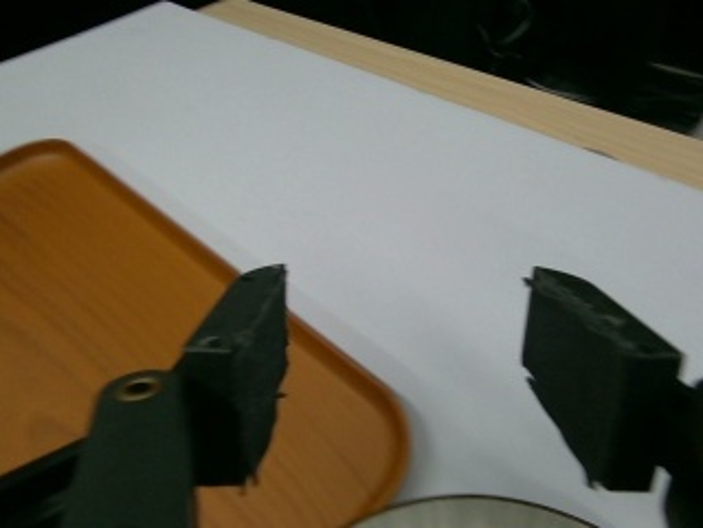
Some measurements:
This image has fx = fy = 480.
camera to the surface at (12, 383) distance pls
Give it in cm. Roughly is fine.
24 cm
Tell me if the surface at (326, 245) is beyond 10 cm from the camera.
yes
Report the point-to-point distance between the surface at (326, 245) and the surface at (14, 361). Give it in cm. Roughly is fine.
18 cm
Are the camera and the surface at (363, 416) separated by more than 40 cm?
no
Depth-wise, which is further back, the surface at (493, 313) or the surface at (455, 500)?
the surface at (493, 313)
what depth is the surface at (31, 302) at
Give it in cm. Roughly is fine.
28 cm
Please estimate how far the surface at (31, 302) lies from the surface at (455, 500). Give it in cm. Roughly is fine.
26 cm
